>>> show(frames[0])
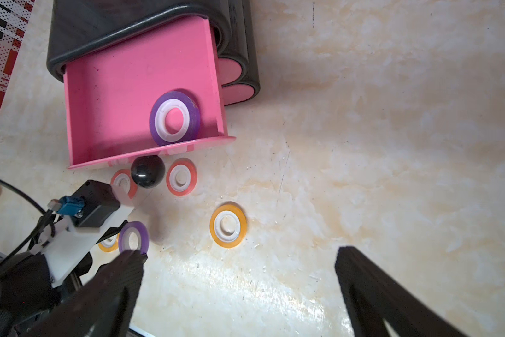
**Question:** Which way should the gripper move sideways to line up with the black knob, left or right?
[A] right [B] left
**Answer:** [B] left

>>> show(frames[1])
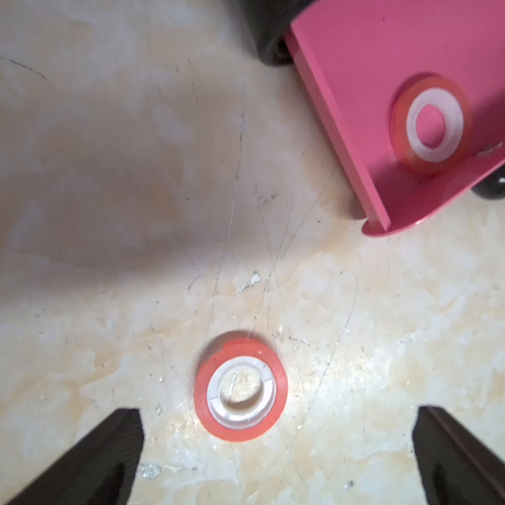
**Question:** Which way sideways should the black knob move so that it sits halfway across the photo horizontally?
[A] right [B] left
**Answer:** [B] left

